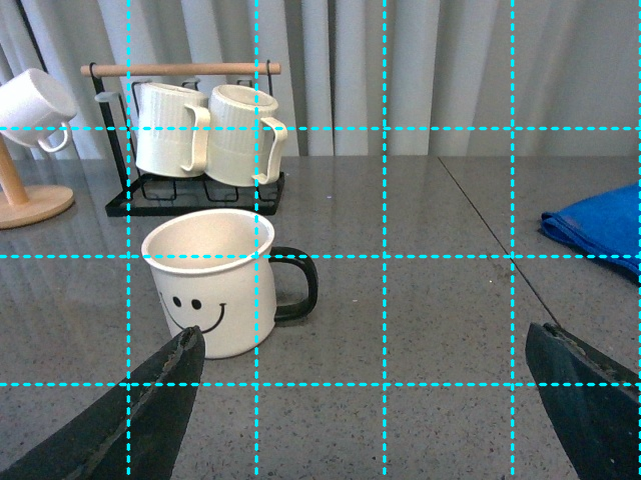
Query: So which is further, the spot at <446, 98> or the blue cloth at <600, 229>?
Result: spot at <446, 98>
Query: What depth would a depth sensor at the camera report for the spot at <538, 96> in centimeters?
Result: 71.3
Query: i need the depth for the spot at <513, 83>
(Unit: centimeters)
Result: 69.9
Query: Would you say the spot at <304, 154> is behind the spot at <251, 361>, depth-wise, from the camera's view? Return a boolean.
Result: True
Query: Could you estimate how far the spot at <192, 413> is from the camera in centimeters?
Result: 26.3
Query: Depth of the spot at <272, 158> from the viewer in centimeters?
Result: 45.4
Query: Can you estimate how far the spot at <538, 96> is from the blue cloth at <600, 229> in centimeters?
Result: 39.3
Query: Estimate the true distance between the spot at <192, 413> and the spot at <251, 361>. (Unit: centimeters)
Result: 5.7
